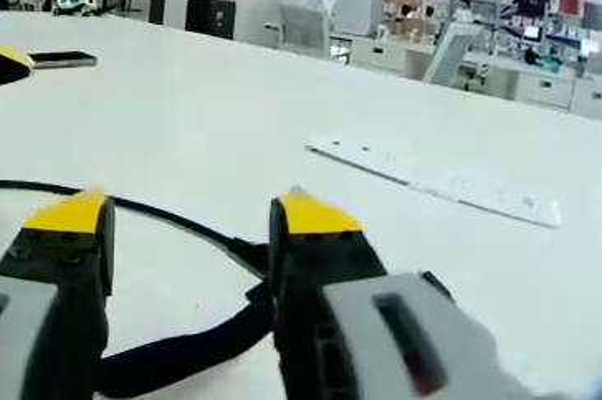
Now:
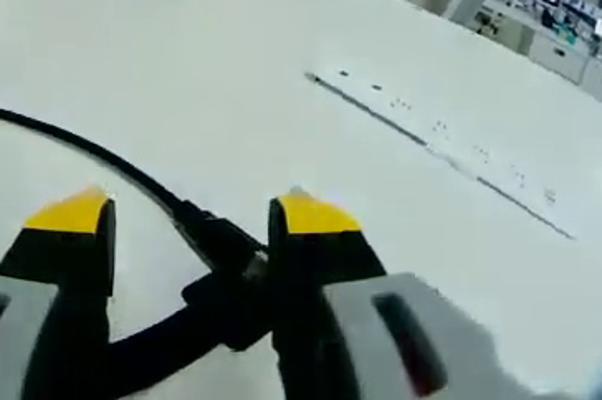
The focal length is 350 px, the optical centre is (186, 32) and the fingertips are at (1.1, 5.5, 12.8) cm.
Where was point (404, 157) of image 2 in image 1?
[393, 198]
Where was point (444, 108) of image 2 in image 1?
[425, 155]
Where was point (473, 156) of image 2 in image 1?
[453, 184]
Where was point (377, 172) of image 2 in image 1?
[374, 207]
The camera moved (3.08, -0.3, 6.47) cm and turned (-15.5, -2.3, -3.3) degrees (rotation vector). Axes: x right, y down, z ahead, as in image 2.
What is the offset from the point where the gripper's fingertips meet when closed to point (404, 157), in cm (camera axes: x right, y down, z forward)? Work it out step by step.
Match in image 1: (393, 198)
Lens distortion: too large to triangulate
Depth by eye ~ 19.2 cm
Right of the camera ~ 14.7 cm
Down from the camera ~ 8.5 cm
From the fingertips = (right, down, depth) - fingertips = (14.7, 8.5, 19.2) - (1.1, 5.5, 12.8) = (13.6, 3.0, 6.4) cm
Between the fingers? no
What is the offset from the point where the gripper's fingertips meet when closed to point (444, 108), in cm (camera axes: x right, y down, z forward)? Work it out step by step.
Match in image 1: (425, 155)
Lens distortion: too large to triangulate
Depth by eye ~ 25.9 cm
Right of the camera ~ 24.4 cm
Down from the camera ~ 7.1 cm
From the fingertips = (right, down, depth) - fingertips = (24.4, 7.1, 25.9) - (1.1, 5.5, 12.8) = (23.3, 1.6, 13.1) cm
Between the fingers? no
